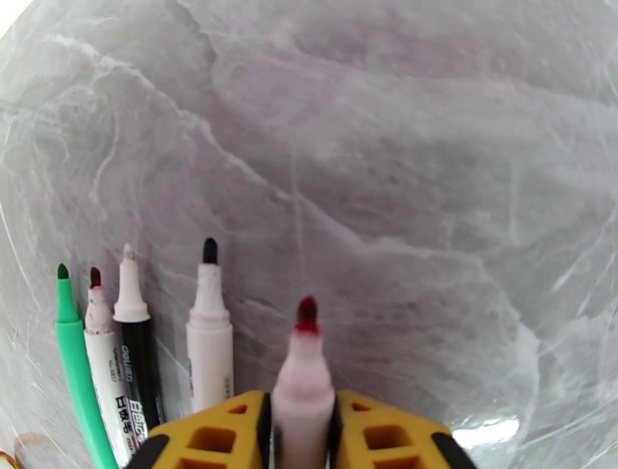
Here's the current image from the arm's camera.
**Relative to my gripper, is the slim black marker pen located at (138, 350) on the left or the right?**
Left

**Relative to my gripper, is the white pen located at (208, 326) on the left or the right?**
Left

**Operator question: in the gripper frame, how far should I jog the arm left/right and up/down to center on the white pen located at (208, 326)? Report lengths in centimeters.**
Left: 3.0 cm and up: 2.0 cm

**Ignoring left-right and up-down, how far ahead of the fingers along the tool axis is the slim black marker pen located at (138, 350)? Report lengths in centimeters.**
1.3 cm

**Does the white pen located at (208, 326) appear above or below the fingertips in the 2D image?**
Above

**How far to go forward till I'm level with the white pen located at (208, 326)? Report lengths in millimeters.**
13 mm

